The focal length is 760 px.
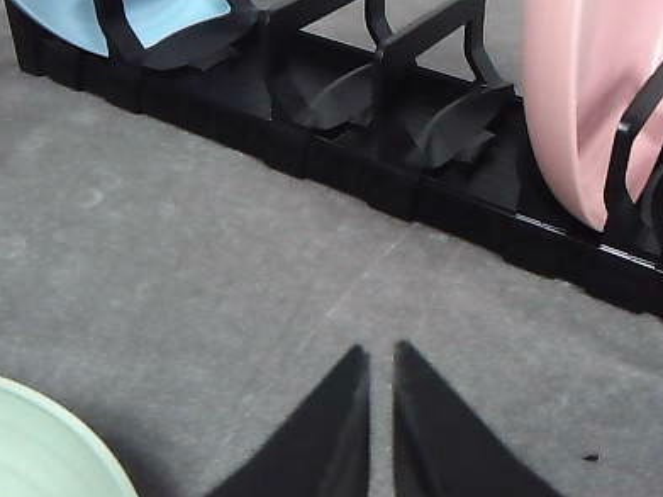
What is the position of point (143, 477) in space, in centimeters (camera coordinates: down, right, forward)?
(7.0, -5.7, 24.7)

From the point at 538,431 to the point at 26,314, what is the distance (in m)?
0.192

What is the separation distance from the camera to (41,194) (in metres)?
0.362

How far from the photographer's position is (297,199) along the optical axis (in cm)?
36.4

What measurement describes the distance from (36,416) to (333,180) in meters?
0.177

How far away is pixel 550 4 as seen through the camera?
224 mm

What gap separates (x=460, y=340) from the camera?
0.293m

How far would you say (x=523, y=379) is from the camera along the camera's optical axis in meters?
0.278

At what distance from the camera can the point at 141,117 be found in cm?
42.1

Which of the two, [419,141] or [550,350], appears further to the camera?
[419,141]

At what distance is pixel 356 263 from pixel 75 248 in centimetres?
11.8

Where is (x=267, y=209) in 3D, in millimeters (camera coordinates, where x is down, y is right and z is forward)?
(-18, -30, 357)

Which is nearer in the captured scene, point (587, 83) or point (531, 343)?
point (531, 343)

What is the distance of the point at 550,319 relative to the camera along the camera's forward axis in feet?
0.991

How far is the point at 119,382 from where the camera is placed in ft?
0.906

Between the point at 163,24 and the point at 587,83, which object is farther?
the point at 163,24

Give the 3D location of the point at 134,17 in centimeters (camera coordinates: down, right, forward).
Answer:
(-13.2, -11.2, 43.9)

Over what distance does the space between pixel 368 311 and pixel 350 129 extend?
12.1 centimetres

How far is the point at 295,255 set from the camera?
332mm

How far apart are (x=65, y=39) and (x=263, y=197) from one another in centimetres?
14.2

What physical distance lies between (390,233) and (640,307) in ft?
0.359

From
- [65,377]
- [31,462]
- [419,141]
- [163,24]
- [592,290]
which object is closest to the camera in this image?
[31,462]

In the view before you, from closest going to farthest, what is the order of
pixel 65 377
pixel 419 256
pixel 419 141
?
1. pixel 65 377
2. pixel 419 256
3. pixel 419 141
